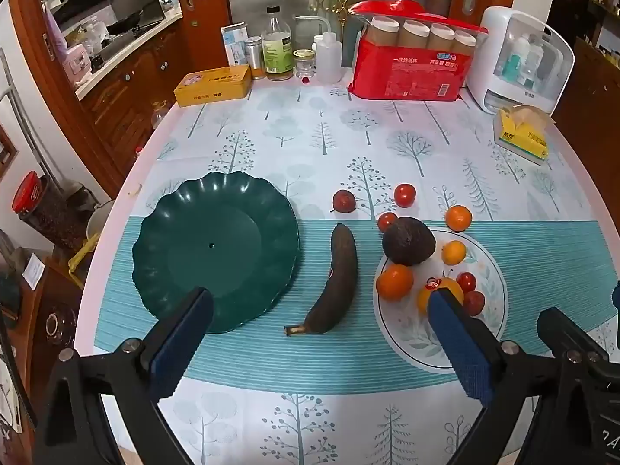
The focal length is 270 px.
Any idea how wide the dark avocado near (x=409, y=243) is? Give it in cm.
5.8cm.

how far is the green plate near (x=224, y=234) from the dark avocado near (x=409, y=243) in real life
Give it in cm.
23.7cm.

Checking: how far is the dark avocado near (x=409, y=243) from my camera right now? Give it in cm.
28.9cm.

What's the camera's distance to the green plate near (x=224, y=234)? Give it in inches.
13.6in.

